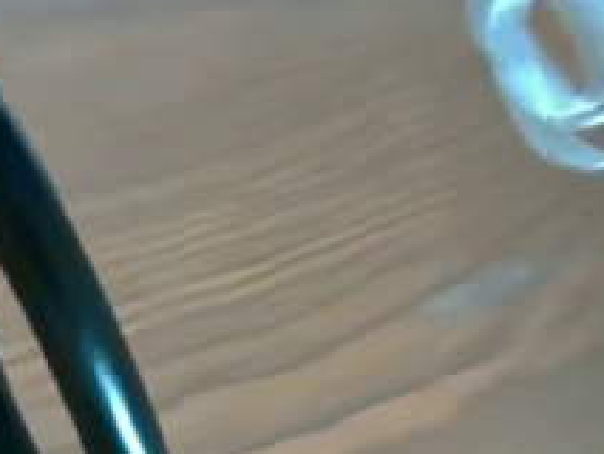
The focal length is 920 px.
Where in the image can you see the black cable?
(86, 412)

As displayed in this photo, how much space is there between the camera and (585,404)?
0.442 metres

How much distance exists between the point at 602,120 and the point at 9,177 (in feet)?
1.657

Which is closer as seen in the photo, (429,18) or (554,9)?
(429,18)

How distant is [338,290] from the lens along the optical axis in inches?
14.65

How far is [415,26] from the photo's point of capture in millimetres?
462

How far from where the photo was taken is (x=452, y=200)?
43.5 cm

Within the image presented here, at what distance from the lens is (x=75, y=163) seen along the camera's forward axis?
319mm

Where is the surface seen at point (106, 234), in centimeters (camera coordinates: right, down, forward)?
(-6.8, 0.3, 31.6)

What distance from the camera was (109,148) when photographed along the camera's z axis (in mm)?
330

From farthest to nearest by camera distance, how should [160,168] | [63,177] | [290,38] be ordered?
1. [290,38]
2. [160,168]
3. [63,177]

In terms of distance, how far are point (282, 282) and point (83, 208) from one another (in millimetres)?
84

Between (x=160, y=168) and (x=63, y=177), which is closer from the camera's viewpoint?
(x=63, y=177)

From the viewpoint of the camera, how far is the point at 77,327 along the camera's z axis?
66 millimetres

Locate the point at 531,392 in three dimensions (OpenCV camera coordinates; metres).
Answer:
(0.101, 0.075, 0.421)

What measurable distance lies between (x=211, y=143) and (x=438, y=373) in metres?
0.134

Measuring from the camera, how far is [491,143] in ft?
1.531
